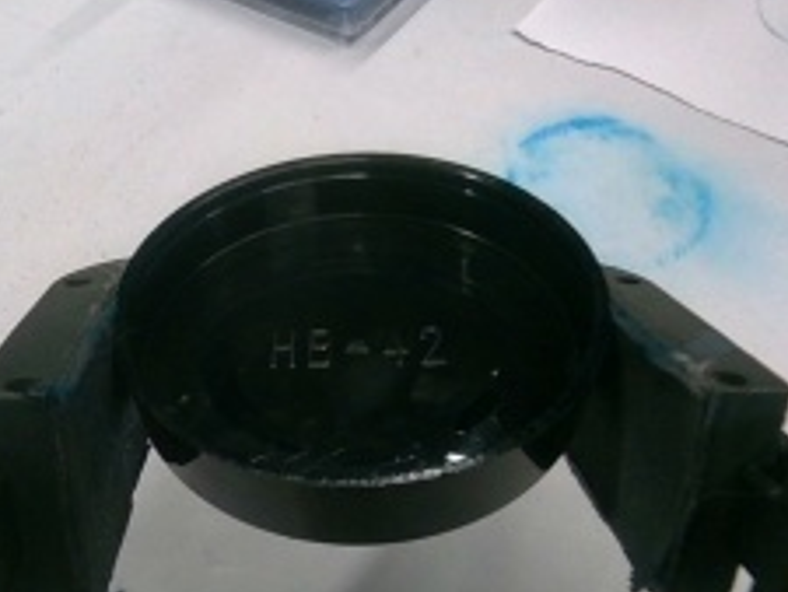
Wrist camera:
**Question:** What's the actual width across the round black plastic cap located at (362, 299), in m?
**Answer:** 0.055 m

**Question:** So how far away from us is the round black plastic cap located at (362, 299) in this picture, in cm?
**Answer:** 10.3 cm

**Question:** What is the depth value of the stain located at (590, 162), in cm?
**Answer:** 18.0 cm

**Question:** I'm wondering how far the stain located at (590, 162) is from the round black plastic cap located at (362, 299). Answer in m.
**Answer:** 0.106 m

